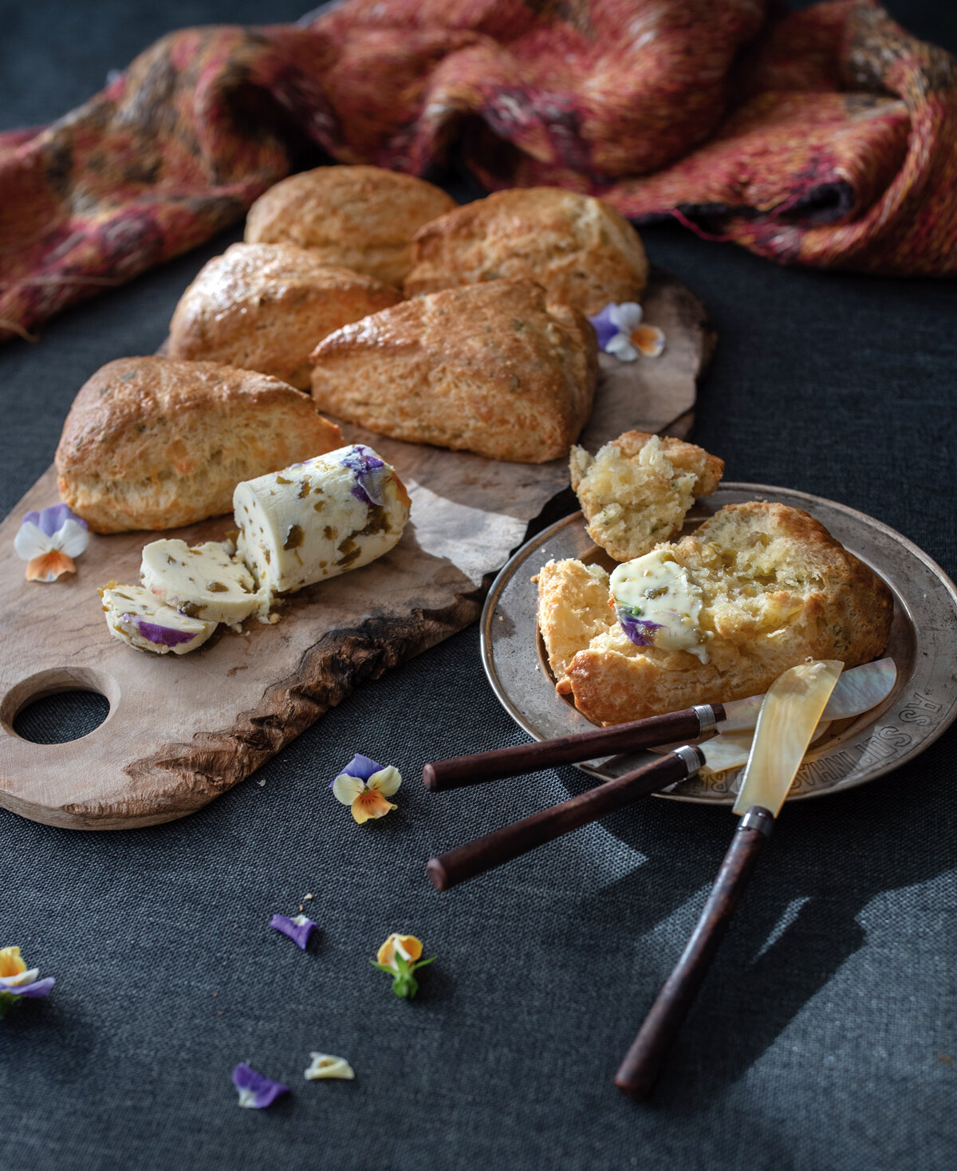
the edible flower garnish near (50,542) width across: 23 mm
the herb butter log near (317,519) width across: 38 mm
distance the golden brown scone near (739,617) to the edible flower garnish near (50,542): 244 mm
max dimension of the golden brown scone near (739,617): 98 mm
real length of the melted butter: 37 mm
farther from viewpoint the edible flower garnish near (50,542) vs the golden brown scone near (739,617): the edible flower garnish
